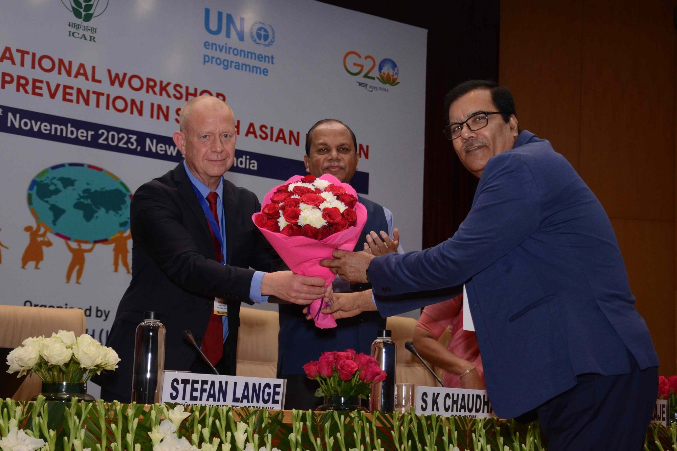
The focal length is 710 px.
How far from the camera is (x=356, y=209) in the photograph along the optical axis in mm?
2332

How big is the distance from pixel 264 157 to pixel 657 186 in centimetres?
382

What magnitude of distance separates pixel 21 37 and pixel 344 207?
2743mm

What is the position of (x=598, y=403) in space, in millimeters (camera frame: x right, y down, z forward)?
(539, 369, 1463)

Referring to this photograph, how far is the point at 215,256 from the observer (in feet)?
8.36

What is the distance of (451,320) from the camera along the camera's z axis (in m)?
3.42

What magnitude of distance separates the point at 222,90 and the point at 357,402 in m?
3.11

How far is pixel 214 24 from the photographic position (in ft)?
15.3

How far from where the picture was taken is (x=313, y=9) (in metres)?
5.06

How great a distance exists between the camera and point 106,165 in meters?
4.19

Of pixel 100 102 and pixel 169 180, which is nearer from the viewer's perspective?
pixel 169 180

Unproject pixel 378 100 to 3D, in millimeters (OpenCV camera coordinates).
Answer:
(303, -932, 5277)

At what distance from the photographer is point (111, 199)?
4168 mm

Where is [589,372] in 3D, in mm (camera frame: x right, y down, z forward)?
(517, 303, 1451)

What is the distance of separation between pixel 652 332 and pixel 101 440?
5888mm

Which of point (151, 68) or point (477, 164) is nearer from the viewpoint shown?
point (477, 164)

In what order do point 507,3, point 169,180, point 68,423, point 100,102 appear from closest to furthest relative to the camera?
point 68,423 → point 169,180 → point 100,102 → point 507,3

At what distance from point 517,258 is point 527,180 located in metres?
0.18

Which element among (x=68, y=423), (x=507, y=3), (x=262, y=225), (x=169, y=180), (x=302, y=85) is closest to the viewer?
(x=68, y=423)

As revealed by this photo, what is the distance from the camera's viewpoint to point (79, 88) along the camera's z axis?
412 cm

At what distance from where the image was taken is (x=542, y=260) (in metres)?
1.59

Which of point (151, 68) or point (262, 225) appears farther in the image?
point (151, 68)

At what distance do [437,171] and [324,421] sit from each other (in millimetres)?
4490
